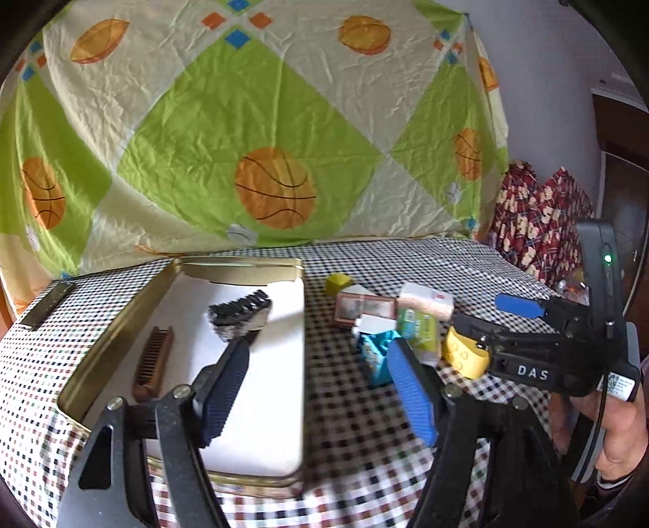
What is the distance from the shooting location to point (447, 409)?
0.216ft

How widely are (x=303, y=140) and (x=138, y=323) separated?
399 millimetres

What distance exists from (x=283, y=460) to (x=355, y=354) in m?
0.14

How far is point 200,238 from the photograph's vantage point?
1.471 feet

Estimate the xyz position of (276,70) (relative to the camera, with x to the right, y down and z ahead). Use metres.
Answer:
(-0.073, -0.373, 0.329)

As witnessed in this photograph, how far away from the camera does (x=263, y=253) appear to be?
0.49m

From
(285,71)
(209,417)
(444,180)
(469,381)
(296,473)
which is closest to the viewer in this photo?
(209,417)

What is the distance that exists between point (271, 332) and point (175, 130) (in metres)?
0.37

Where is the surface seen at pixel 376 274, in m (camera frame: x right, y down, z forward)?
(0.104, -0.006, 0.428)

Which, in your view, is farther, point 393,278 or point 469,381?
point 393,278

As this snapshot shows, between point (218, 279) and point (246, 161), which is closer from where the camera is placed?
point (218, 279)

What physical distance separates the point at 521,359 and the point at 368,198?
0.46 metres

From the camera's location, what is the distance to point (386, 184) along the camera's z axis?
1.669ft

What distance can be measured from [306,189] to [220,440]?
42.7 cm

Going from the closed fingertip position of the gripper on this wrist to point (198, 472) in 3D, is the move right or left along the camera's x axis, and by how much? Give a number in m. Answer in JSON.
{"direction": "left", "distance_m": 0.030}

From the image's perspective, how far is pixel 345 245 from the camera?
0.55 meters

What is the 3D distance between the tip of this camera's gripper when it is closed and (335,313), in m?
0.15

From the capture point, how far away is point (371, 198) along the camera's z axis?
0.51m

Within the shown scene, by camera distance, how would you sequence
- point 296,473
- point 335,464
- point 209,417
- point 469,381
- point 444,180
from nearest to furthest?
point 209,417 → point 296,473 → point 335,464 → point 469,381 → point 444,180

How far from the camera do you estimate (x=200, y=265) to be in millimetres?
342

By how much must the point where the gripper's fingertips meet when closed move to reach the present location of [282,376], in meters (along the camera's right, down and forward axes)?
(-0.031, 0.055, 0.081)

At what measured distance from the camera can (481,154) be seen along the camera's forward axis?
0.56 metres

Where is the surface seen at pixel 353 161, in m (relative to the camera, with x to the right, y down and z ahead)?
(0.073, -0.236, 0.460)

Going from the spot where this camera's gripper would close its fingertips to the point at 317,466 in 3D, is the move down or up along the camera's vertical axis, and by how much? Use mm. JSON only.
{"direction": "down", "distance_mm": 98}

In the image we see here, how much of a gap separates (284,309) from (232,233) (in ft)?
0.77

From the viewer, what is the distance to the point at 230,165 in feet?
1.26

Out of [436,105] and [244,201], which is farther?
[436,105]
